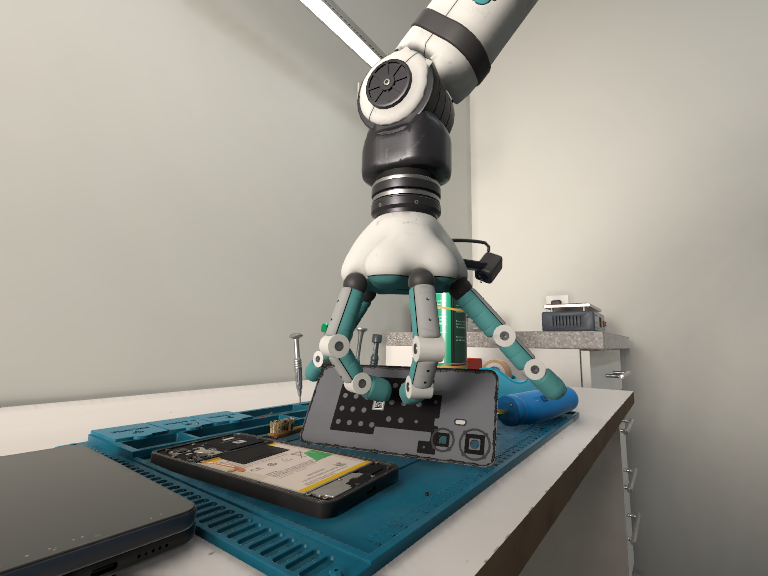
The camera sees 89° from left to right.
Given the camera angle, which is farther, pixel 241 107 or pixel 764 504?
pixel 764 504

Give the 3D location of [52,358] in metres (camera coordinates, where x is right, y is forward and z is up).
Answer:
(-0.462, 0.544, -0.098)

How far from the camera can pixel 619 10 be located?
152.1 centimetres

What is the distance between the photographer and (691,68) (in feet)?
4.462

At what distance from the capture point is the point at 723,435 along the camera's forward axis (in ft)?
3.930

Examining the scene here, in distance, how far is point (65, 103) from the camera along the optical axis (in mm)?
577

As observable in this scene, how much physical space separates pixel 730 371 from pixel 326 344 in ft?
4.796

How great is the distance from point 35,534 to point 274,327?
719 mm

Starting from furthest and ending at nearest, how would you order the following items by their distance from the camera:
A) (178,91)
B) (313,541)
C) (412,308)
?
(178,91)
(412,308)
(313,541)

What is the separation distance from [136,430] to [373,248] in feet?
0.813

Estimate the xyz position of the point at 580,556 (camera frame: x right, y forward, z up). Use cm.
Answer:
(38.8, 77.1, -53.0)

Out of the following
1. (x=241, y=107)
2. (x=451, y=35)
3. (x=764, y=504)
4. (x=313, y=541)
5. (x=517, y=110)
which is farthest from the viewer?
(x=517, y=110)

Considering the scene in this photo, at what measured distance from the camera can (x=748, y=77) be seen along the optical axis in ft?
4.154

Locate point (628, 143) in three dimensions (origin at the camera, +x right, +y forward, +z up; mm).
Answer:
(906, 1447, 535)

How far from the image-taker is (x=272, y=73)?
2.947 ft

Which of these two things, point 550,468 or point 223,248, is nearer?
point 550,468

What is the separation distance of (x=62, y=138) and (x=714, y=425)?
5.746 feet

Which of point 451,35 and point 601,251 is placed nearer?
point 451,35

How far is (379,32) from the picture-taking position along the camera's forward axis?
1273 mm

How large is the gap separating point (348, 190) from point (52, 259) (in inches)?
27.25

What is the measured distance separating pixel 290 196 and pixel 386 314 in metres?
0.465

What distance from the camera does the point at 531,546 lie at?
0.206m

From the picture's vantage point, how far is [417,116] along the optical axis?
30.9 centimetres
